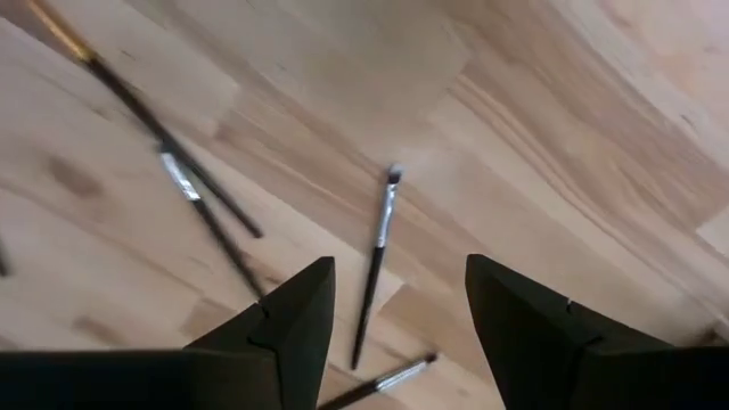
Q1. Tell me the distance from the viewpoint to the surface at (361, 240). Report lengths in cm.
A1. 23.0 centimeters.

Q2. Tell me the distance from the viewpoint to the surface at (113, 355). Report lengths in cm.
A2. 3.5 centimeters.

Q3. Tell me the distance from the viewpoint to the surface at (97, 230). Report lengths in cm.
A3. 23.5 centimeters.

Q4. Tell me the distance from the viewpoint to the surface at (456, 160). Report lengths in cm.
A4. 20.8 centimeters.

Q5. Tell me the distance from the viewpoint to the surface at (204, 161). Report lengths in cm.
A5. 21.5 centimeters.

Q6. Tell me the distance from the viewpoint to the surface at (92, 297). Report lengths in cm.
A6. 25.5 centimeters.

